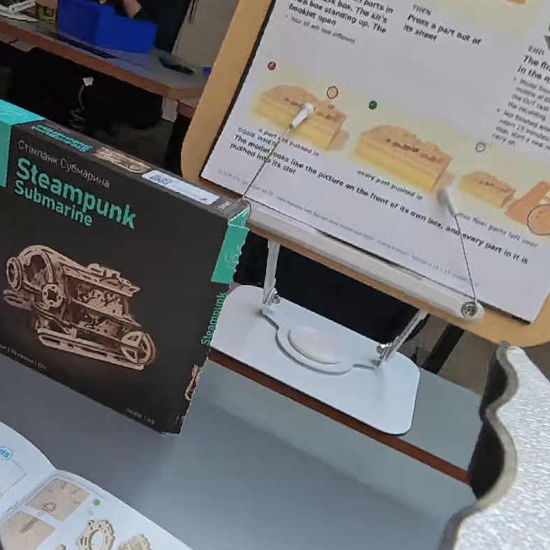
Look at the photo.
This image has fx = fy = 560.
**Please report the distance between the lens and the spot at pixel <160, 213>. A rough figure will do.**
around 13 inches

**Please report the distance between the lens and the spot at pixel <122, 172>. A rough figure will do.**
around 13 inches

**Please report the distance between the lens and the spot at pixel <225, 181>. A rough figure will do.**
around 19 inches

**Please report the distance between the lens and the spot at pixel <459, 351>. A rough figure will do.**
around 110 inches

